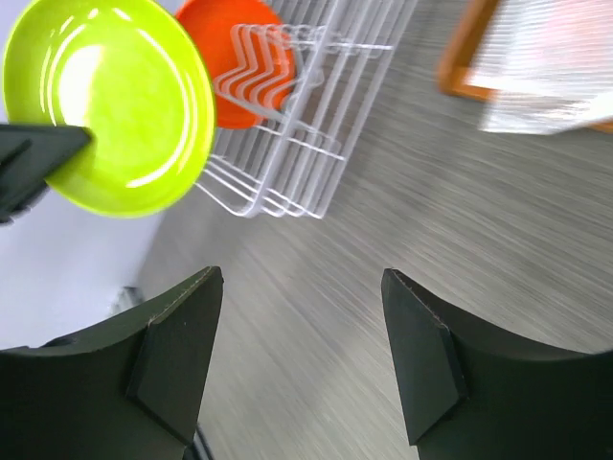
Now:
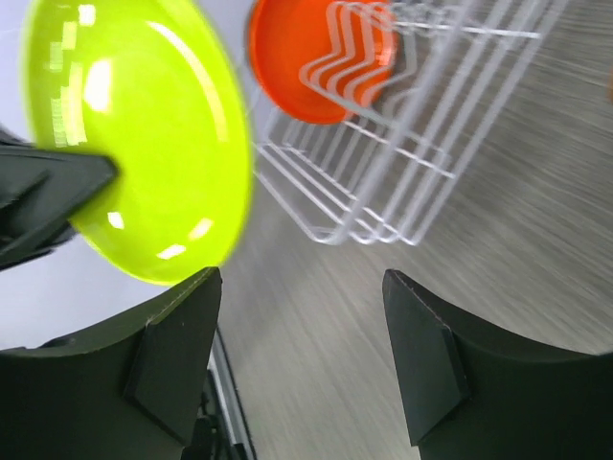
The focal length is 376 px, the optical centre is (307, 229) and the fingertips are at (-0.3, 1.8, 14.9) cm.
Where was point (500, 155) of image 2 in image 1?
[375, 139]
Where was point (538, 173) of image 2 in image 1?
[404, 150]
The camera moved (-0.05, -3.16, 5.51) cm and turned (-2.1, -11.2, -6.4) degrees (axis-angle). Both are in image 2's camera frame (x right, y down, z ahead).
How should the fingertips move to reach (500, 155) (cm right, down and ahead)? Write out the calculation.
In image 1: (375, 139)
Lens distortion: small
Corrected for the turn = (375, 139) rotated by (2.1, 11.2, 6.4) degrees = (467, 131)
Parallax in x = 467 - 500 = -33 px
Pixels from centre = 467 - 307 = 160 px
Depth = (focal length * move right - pixels from centre * move ahead) / parallax = (376 * (-0.05) - 160 * 5.51) / (-33) = (-18.8 - 881.6) / (-33) = -900.4 / (-33) = 27.3 cm
Right of the camera = (x - centre x) * depth / focal length = (500 - 307) * 27.3 / 376 = 14.0 cm
Down from the camera = (y - centre y) * depth / focal length = (155 - 229) * 27.3 / 376 = -5.4 cm
From the fingertips = (right, down, depth) - fingertips = (14.0, -5.4, 27.3) - (-0.3, 1.8, 14.9) = (14.3, -7.2, 12.4) cm
Between the fingers? no
